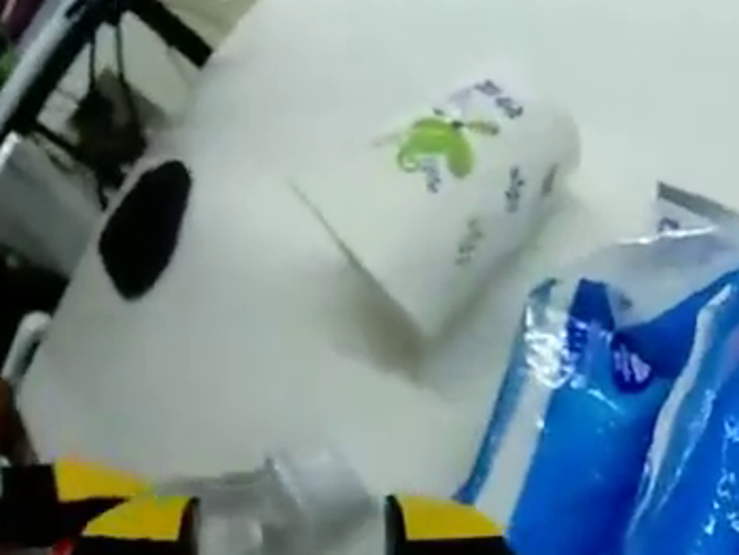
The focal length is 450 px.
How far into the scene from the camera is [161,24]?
44.0cm

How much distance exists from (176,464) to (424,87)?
0.744 feet

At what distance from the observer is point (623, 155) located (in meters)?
0.153

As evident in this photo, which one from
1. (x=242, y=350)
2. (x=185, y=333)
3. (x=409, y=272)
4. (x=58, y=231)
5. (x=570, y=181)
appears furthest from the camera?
(x=58, y=231)

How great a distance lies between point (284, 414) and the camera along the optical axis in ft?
0.567

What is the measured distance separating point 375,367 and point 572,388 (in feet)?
0.254

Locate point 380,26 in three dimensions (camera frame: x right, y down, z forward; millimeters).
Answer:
(14, -168, 271)

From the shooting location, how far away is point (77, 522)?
0.400ft

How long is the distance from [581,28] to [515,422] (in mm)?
197

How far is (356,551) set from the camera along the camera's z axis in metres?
0.132

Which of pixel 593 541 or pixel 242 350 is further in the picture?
pixel 242 350

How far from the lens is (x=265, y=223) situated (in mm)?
232

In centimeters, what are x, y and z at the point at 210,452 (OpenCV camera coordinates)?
(-6.9, 7.8, 18.0)

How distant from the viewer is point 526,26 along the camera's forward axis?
0.681ft

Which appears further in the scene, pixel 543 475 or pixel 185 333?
pixel 185 333

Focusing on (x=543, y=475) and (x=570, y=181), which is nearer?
(x=543, y=475)

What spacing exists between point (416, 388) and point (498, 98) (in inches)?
3.87

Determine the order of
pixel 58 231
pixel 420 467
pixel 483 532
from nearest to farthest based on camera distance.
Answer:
pixel 483 532
pixel 420 467
pixel 58 231

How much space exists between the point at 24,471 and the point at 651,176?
259 millimetres

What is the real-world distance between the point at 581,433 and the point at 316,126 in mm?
213

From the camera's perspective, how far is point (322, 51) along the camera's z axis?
0.289 metres

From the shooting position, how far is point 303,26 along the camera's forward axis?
1.069 feet

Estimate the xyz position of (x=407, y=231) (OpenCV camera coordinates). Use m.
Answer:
(0.010, -0.012, 0.114)
